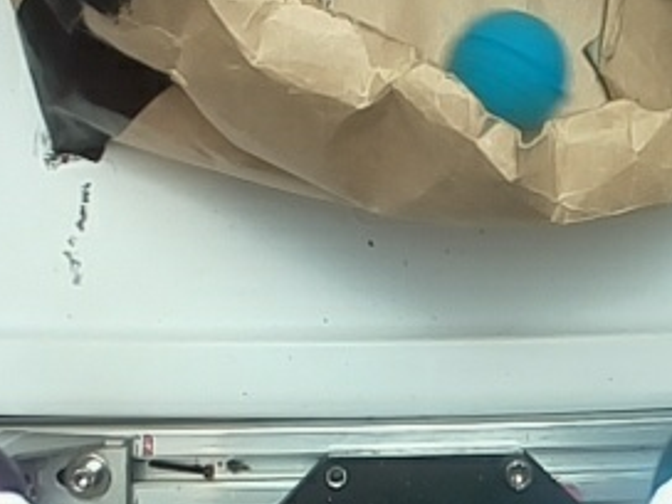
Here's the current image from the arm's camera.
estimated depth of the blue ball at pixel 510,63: 27.9 cm
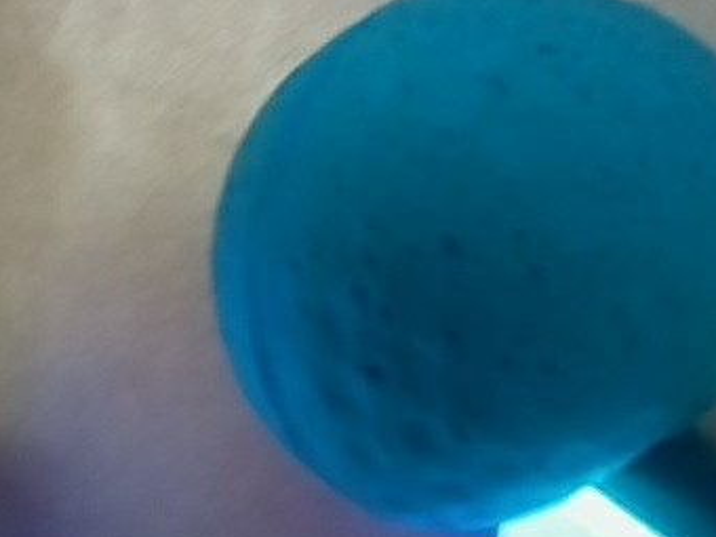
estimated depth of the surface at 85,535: 7.0 cm
